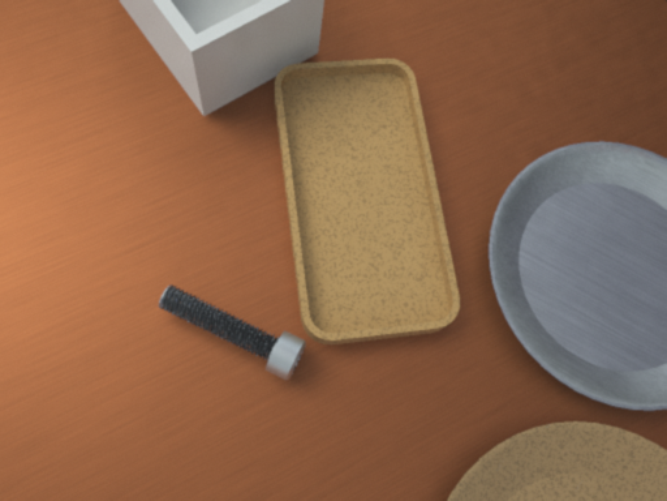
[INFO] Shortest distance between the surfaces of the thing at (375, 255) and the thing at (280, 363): 0.4 cm
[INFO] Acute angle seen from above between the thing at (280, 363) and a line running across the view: 25°
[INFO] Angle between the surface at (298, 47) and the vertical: 0°
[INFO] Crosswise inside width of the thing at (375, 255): 6.5 cm
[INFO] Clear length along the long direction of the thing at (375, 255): 13.4 cm
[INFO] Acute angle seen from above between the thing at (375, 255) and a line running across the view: 82°
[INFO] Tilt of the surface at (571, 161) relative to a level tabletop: 31°
